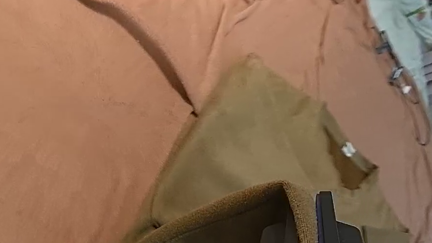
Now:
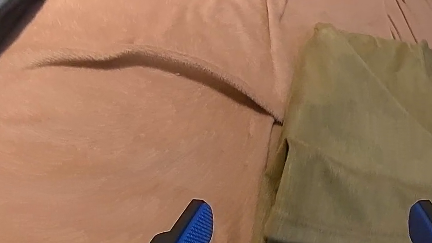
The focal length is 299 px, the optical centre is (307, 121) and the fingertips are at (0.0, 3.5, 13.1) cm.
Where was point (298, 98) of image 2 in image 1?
[216, 101]
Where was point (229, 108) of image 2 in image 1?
[163, 85]
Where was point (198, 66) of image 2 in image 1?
[157, 42]
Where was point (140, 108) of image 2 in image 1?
[101, 54]
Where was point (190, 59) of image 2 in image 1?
[152, 34]
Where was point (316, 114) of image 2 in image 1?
[224, 118]
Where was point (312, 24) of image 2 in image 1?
[247, 51]
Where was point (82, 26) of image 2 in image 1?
out of view
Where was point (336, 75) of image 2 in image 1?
[249, 96]
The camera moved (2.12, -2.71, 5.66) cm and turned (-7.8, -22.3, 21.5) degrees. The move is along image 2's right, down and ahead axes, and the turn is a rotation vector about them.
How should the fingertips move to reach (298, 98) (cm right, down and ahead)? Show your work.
Match in image 1: (216, 101)
Lens distortion: too large to triangulate
Estimated depth ≈ 24.8 cm
Right of the camera = (x − centre x) × depth / focal length = (298 − 307) × 24.8 / 299 = -0.7 cm
Down from the camera = (y − centre y) × depth / focal length = (98 − 121) × 24.8 / 299 = -1.9 cm
From the fingertips = (right, down, depth) − fingertips = (-0.7, -1.9, 24.8) − (0.0, 3.5, 13.1) = (-0.7, -5.4, 11.7) cm
Would closing now pinch that exact spot? no
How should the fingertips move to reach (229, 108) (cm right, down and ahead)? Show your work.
Match in image 1: (163, 85)
Lens distortion: too large to triangulate
Estimated depth ≈ 22.4 cm
Right of the camera ≈ -6.0 cm
Down from the camera ≈ -1.0 cm
From the fingertips = (right, down, depth) − fingertips = (-6.0, -1.0, 22.4) − (0.0, 3.5, 13.1) = (-6.0, -4.5, 9.3) cm
Would closing now pinch that exact spot? no
